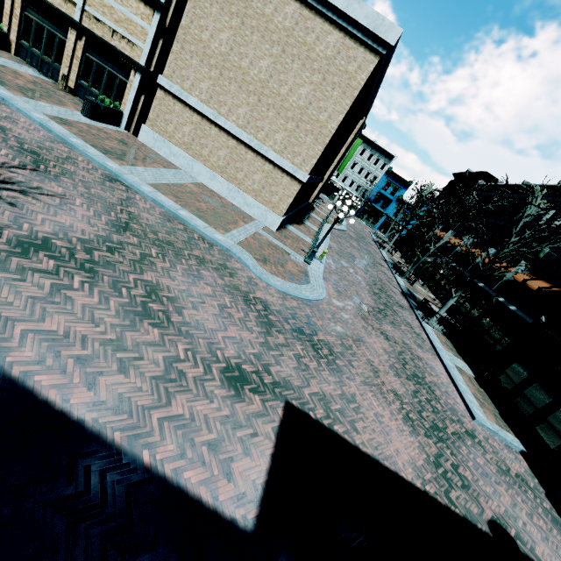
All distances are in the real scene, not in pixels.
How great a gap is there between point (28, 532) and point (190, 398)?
238 cm

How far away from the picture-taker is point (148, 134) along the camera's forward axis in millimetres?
15680

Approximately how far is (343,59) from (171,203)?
33.7ft

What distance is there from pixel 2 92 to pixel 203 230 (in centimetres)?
936

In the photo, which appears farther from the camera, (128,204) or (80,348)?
(128,204)

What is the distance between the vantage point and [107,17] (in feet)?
46.6

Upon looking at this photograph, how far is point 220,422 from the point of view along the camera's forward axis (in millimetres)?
4883

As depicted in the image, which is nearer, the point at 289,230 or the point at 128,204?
the point at 128,204

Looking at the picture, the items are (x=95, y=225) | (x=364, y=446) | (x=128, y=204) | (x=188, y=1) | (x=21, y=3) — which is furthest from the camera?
(x=21, y=3)

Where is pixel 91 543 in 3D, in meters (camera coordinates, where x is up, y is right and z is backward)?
(-2.79, -2.00, -2.97)

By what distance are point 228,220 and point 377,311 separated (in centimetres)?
902

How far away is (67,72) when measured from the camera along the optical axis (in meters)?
15.4

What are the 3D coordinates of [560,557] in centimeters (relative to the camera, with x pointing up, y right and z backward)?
(-690, 699, -700)

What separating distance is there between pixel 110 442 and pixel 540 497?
12434 millimetres

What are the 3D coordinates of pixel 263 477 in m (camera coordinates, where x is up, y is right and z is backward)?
(-3.18, -0.28, -4.53)

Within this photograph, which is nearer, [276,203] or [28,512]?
[28,512]

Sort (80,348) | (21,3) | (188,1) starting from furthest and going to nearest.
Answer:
1. (21,3)
2. (188,1)
3. (80,348)

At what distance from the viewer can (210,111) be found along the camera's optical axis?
14641mm

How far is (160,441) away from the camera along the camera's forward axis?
4129 millimetres

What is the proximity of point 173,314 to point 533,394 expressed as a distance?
14823mm

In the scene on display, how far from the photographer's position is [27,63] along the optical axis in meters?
15.9

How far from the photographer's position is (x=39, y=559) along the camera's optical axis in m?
2.71

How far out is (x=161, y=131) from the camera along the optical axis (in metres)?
15.6
